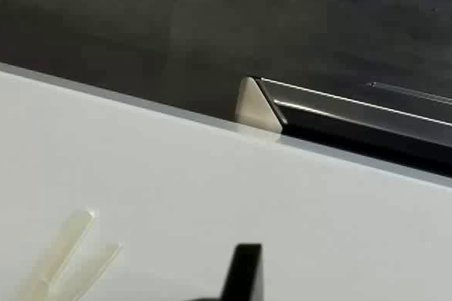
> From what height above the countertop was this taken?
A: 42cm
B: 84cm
A
